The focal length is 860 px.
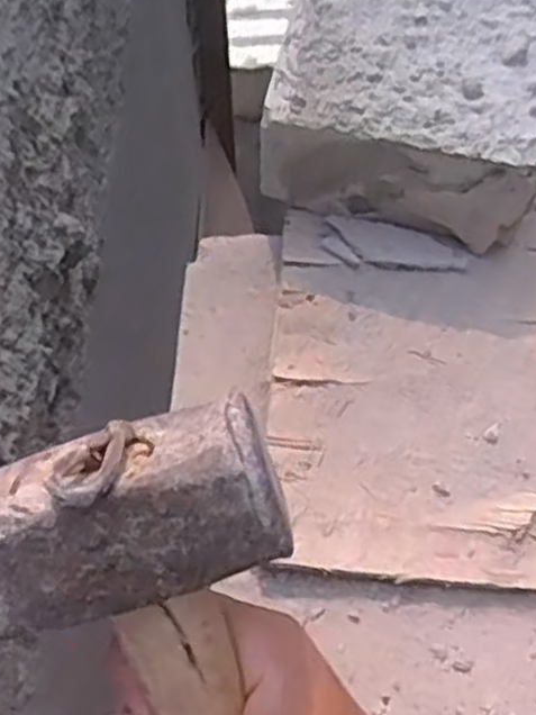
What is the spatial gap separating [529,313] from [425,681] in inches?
10.86

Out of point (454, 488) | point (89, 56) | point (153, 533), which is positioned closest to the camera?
point (153, 533)

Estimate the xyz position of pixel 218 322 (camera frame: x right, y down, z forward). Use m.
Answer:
(-0.039, -0.027, 0.667)

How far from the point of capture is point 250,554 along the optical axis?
0.234 meters

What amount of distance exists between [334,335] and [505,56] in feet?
0.755

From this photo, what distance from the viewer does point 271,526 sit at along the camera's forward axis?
22.8 centimetres

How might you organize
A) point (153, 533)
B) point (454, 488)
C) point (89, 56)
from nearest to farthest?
point (153, 533) < point (454, 488) < point (89, 56)

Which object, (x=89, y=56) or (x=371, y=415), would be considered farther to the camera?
(x=89, y=56)

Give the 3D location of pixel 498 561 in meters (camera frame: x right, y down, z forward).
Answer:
(0.153, 0.136, 0.570)

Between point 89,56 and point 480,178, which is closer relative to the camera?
point 480,178

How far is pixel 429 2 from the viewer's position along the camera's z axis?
0.627 meters

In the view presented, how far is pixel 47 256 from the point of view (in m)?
0.734

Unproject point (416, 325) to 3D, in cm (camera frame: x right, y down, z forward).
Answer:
(11.1, -2.3, 64.4)

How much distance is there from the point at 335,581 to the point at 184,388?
7.08 inches

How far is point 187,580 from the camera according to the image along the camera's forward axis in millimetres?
234

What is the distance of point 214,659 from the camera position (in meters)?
0.260

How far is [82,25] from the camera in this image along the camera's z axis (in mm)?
856

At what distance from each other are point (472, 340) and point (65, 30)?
0.482 metres

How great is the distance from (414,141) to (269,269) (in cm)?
14.9

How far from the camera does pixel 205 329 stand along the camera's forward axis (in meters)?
0.668

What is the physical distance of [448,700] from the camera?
554 mm

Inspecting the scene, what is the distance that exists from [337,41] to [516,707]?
1.541 ft
